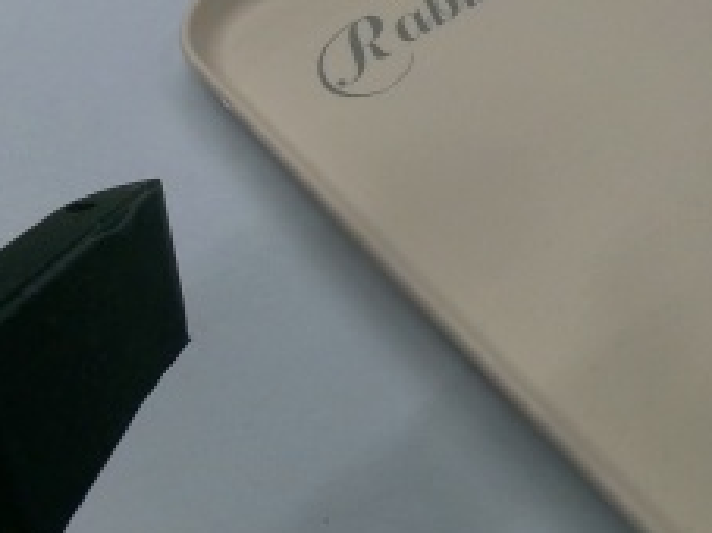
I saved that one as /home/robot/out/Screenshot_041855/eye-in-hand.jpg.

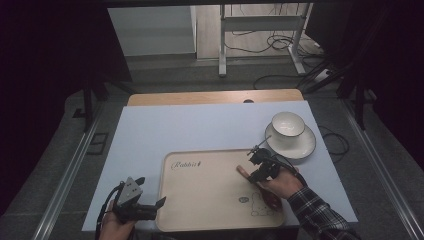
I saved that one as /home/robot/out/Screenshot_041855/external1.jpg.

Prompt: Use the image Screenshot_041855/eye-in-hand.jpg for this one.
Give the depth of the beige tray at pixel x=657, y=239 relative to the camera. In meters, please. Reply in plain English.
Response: Depth: 0.160 m.

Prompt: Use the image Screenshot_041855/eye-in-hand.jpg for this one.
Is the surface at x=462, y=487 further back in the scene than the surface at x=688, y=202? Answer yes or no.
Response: no

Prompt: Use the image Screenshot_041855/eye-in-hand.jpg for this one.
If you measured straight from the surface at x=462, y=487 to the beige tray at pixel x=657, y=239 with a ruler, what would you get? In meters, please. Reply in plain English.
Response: roughly 0.076 m

